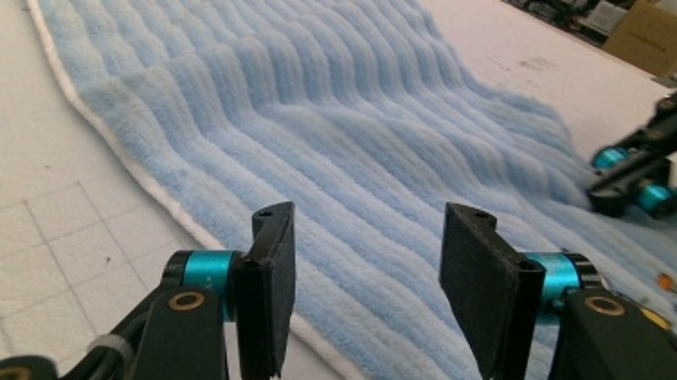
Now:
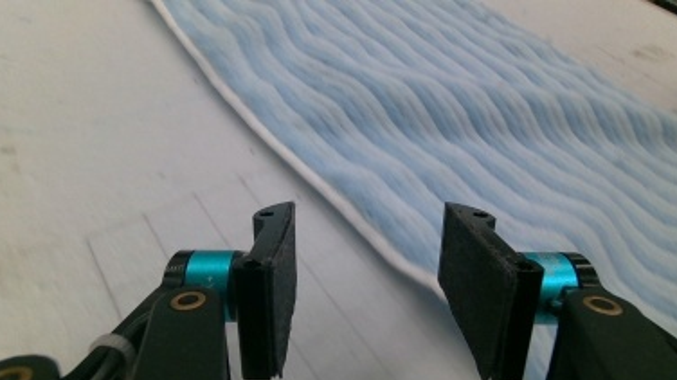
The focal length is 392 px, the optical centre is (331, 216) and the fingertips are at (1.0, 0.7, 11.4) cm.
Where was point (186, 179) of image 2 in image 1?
[71, 169]
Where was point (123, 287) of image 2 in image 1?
out of view
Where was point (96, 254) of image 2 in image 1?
out of view
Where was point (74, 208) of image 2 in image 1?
out of view
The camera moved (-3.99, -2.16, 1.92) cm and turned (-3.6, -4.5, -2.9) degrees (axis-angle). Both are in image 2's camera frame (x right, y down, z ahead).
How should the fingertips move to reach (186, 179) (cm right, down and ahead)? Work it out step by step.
Match in image 1: (71, 169)
Lens distortion: small
Corrected for the turn = (71, 169) rotated by (3.6, 4.5, 2.9) degrees = (114, 135)
Disparity in x = 114 - 186 = -72 px
Pixels from centre = 114 - 331 = -217 px
Depth = (focal length * move right - pixels from centre * move ahead) / disparity = (392 * (-3.99) - (-217) * 1.92) / (-72) = (-1564.08 - (-416.64)) / (-72) = -1147.44 / (-72) = 15.9 cm
Right of the camera = (x - centre x) * depth / focal length = (186 - 331) * 15.9 / 392 = -5.9 cm
Down from the camera = (y - centre y) * depth / focal length = (179 - 216) * 15.9 / 392 = -1.5 cm
Offset = (right, down, depth) - fingertips = (-5.9, -1.5, 15.9) - (1.0, 0.7, 11.4) = (-6.9, -2.2, 4.5) cm
Between the fingers? no
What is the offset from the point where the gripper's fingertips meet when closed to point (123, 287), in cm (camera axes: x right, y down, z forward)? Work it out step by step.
Match in image 1: out of view, so can't triangulate
Depth by eye: about 12.4 cm
Right of the camera = (x - centre x) * depth / focal length = (123 - 331) * 12.4 / 392 = -6.6 cm
Down from the camera = (y - centre y) * depth / focal length = (287 - 216) * 12.4 / 392 = 2.2 cm
Offset = (right, down, depth) - fingertips = (-6.6, 2.2, 12.4) - (1.0, 0.7, 11.4) = (-7.6, 1.5, 1.0) cm
Between the fingers? no
